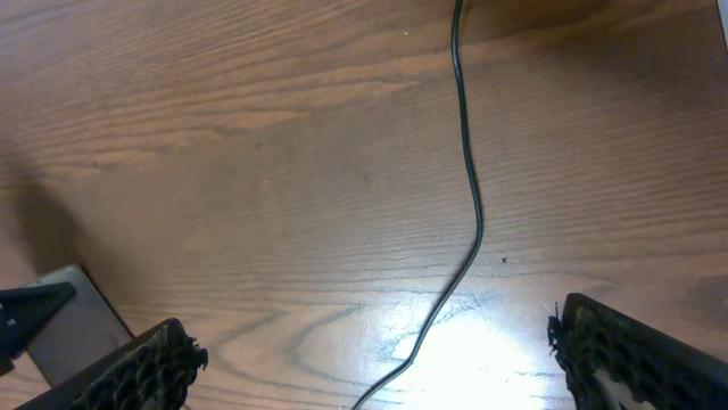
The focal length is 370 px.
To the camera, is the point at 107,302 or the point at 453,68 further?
the point at 107,302

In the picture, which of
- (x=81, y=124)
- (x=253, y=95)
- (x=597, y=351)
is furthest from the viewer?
(x=81, y=124)

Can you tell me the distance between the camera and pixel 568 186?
27.5cm

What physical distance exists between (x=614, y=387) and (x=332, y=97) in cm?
29.8

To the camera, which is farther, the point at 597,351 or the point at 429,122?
the point at 429,122

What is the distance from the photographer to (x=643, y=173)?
259mm

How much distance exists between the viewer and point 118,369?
0.070 m

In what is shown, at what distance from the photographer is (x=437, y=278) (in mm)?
309

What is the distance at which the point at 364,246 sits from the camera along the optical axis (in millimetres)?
328

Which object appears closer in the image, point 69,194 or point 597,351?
point 597,351

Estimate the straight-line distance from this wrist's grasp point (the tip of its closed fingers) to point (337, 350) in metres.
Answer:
0.269

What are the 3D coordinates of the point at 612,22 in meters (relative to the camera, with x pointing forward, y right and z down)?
(0.260, 0.180, -0.129)

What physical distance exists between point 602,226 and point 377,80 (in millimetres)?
210

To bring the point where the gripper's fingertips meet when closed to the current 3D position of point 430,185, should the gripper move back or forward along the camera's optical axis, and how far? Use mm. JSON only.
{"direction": "forward", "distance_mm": 212}

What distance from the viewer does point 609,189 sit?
26.6 centimetres

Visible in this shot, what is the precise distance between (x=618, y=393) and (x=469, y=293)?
235 mm

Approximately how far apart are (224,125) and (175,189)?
9.1cm

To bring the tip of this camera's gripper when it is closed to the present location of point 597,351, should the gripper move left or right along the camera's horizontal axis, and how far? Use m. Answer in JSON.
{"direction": "right", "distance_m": 0.051}

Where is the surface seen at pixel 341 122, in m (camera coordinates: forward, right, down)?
(0.329, -0.017, -0.072)

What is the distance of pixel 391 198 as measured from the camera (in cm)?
31.9

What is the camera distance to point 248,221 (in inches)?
14.40

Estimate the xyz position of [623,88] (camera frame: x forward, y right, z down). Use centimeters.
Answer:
(26.0, 18.8, -8.2)

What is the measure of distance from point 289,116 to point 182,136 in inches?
5.05

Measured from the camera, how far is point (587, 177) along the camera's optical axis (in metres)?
0.270

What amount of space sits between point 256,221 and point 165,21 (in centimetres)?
23.5

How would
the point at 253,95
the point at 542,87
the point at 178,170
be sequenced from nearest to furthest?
the point at 542,87
the point at 253,95
the point at 178,170

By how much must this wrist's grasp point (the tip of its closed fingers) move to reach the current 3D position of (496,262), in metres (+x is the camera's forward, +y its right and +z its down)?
(0.199, 0.109, 0.013)
